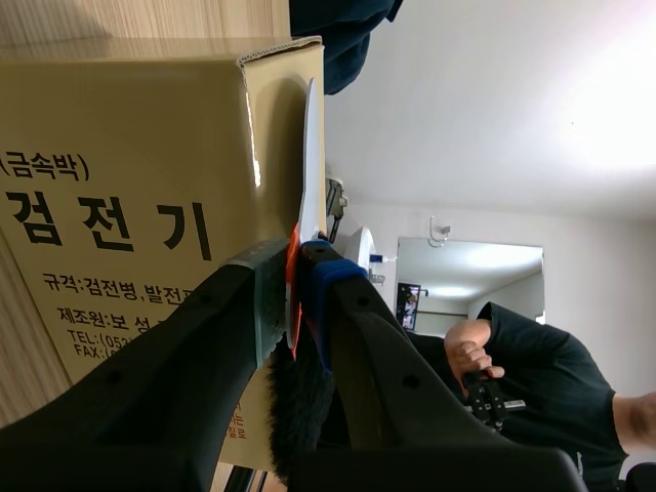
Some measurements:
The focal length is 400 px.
Q1. Report the depth value at pixel 532,133. Tell me briefly.
A1. It's roughly 1.63 m from the lens.

Q2. Report the depth value at the box near 132,205. Tell me briefly.
A2. It's roughly 0.13 m from the lens.

Q3. Report the depth value at pixel 95,204. Tell me briefly.
A3. It's roughly 0.13 m from the lens.

Q4. Report the depth value at pixel 478,104. Tell me briefly.
A4. It's roughly 1.50 m from the lens.

